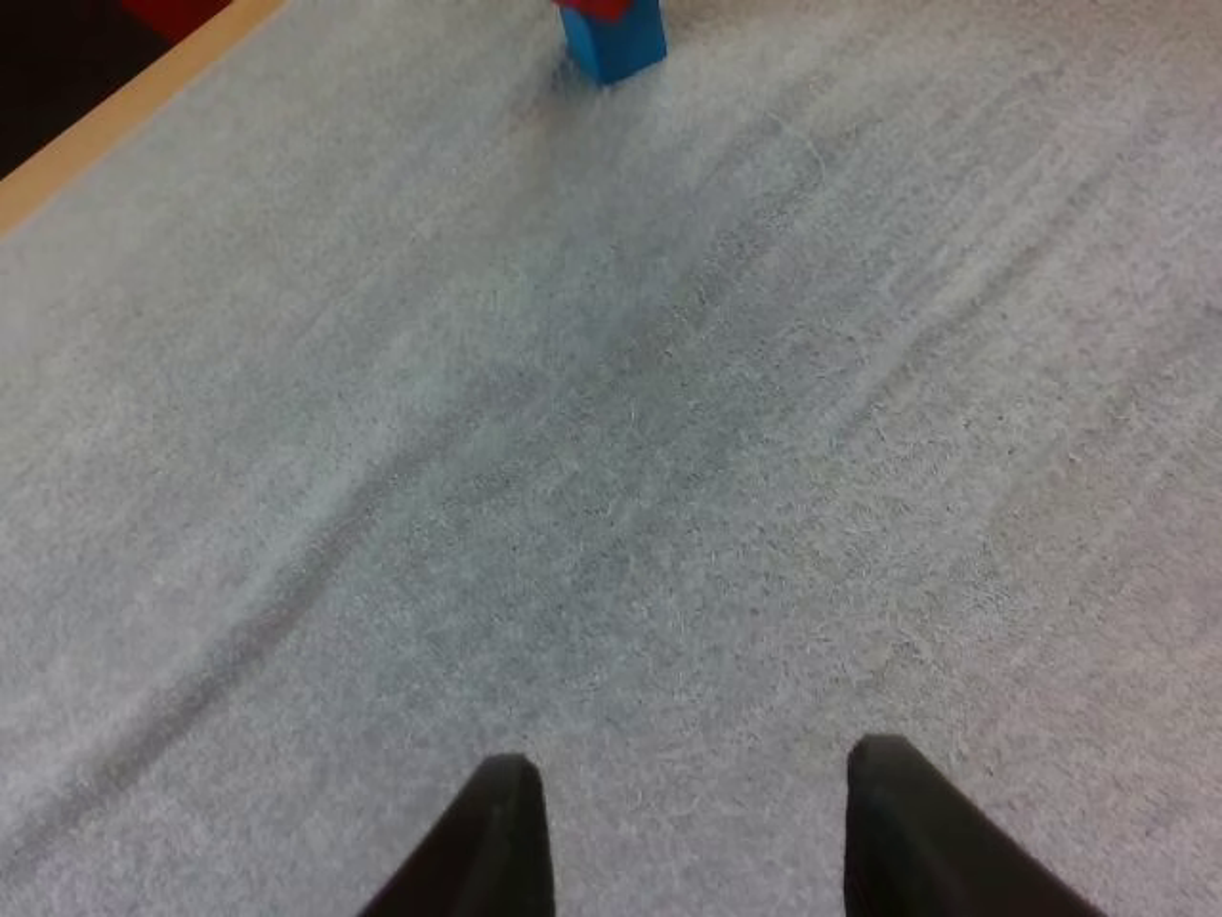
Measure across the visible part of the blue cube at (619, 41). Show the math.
Physical span ~ 4.8 cm
Opposite edges: (569, 47), (664, 37)
Apparent span = sqrt((664 - 569)**2 + (47 - 37)**2) = 96 px
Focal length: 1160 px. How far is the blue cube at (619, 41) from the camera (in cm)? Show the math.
Distance from the camera = focal length * physical span / apparent span = 1160 * 4.8 / 96 = 58.0 cm
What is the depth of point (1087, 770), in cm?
38.3
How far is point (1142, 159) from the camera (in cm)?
50.8
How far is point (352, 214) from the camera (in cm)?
57.2
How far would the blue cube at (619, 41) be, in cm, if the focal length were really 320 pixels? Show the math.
Distance from the camera = focal length * physical span / apparent span = 320 * 4.8 / 96 = 16.0 cm
